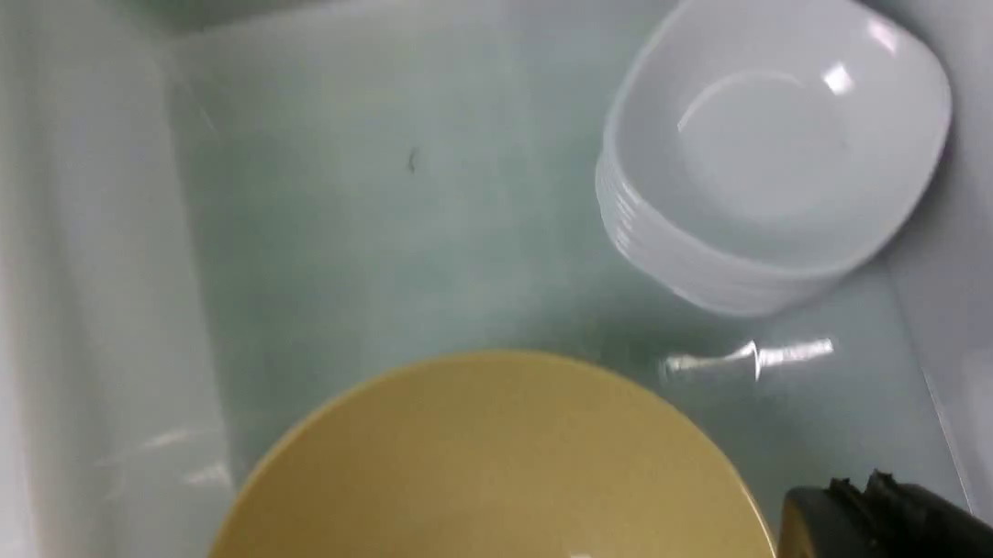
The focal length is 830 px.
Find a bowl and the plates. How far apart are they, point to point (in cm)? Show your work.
Bowl: at (468, 514), depth ≈ 35.9 cm
Plates: at (770, 146), depth ≈ 35.1 cm
Offset in the image plane ≈ 20.3 cm
Depth offset = 35.9 − 35.1 = 0.8 cm
Total distance = √(offset in the image plane² + depth offset²) = √(20.3² + 0.8²) = 20.3 cm
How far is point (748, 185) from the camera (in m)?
0.348
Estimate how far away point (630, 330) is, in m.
0.411
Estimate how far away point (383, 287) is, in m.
0.418
